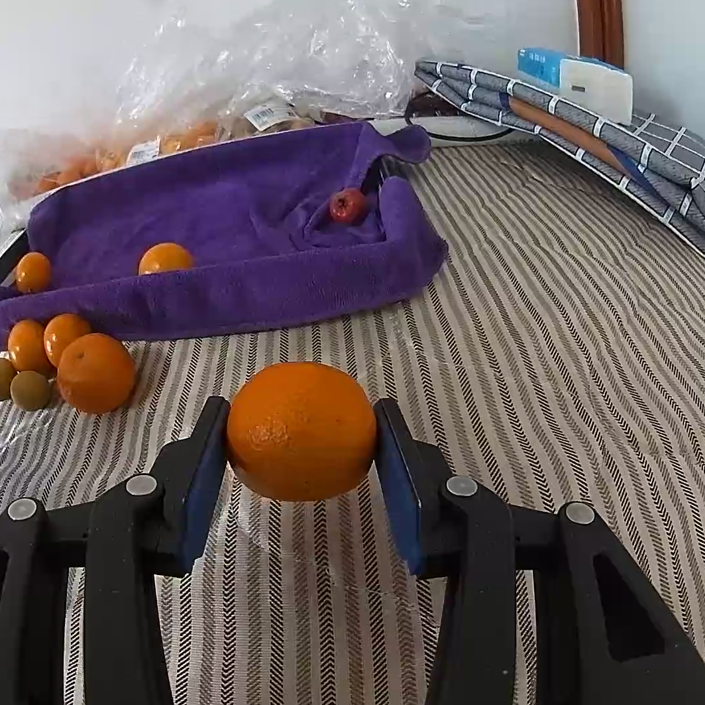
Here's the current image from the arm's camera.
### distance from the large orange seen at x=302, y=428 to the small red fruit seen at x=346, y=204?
178 millimeters

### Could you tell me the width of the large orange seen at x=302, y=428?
38 millimeters

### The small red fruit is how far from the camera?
246 millimeters

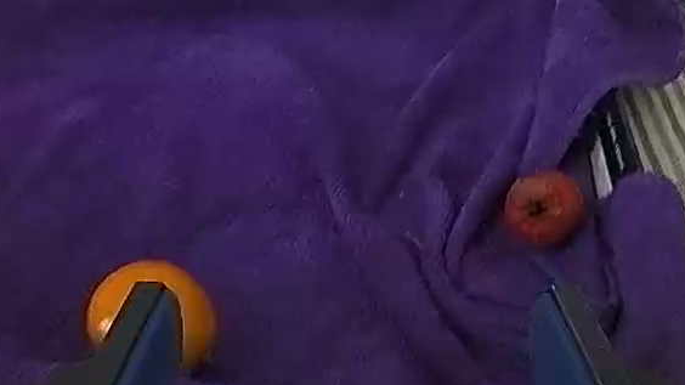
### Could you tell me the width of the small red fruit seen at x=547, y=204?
23 millimeters

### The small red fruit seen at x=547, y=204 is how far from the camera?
214 millimeters

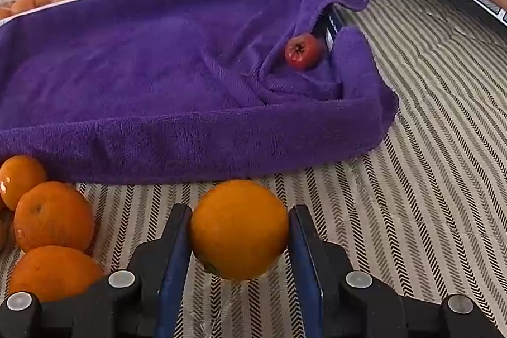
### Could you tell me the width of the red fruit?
23 millimeters

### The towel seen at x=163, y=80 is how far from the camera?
237 millimeters

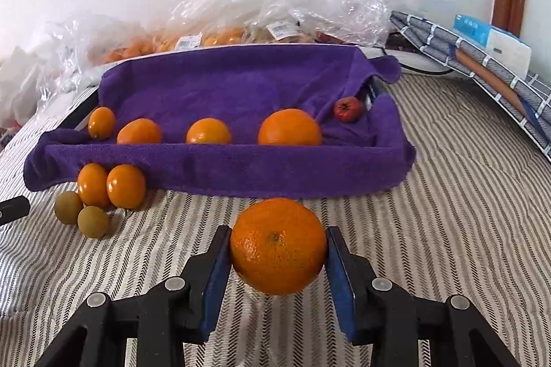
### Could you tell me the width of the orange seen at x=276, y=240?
39 millimeters

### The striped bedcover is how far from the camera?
150 millimeters

